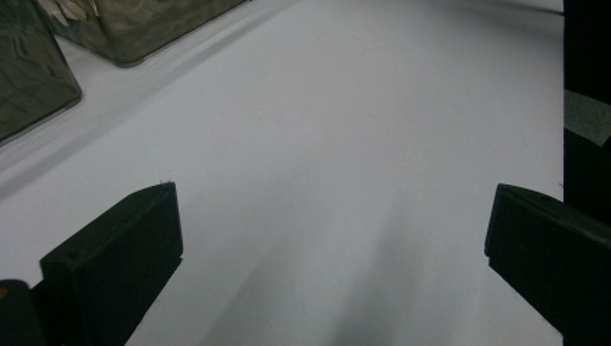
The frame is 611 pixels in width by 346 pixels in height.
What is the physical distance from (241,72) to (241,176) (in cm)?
9.0

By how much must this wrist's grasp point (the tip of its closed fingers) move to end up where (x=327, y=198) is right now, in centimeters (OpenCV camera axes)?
(0.2, 0.5, 4.5)

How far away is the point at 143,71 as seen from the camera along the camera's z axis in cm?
20.4

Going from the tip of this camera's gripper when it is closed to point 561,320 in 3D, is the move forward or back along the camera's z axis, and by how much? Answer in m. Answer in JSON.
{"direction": "back", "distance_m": 0.047}

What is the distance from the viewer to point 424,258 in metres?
0.14

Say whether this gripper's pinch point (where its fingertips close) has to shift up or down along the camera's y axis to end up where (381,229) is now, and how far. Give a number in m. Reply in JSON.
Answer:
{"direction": "down", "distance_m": 0.020}

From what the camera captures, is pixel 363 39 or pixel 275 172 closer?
pixel 275 172

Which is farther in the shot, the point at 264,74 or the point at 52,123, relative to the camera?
the point at 264,74

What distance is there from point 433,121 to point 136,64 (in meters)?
0.20

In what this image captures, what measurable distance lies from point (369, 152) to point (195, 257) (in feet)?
0.36

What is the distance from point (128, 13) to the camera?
185 millimetres

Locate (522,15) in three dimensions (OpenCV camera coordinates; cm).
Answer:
(23.3, -17.0, 33.4)

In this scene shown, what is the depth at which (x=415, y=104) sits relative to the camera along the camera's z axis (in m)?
0.21

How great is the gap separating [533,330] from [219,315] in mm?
129

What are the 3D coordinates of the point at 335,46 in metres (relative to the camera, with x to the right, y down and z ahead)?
(0.024, -0.101, 0.250)

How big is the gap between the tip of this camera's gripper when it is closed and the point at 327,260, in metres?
0.04

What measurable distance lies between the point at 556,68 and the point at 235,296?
0.32 metres

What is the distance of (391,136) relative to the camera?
19.3 cm

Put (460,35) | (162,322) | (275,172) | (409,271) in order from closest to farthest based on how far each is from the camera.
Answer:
(162,322) < (409,271) < (275,172) < (460,35)

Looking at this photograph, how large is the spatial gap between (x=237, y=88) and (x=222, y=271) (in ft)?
0.40

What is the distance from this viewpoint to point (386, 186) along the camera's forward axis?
168 mm

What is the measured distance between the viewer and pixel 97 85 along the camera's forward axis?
191 millimetres

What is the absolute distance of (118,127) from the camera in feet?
0.56

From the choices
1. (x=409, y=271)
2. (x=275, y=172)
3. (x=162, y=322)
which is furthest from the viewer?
(x=275, y=172)

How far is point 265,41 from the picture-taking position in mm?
243

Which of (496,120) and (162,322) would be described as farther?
(496,120)

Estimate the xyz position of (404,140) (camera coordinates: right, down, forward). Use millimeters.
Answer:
(60, -20, 191)
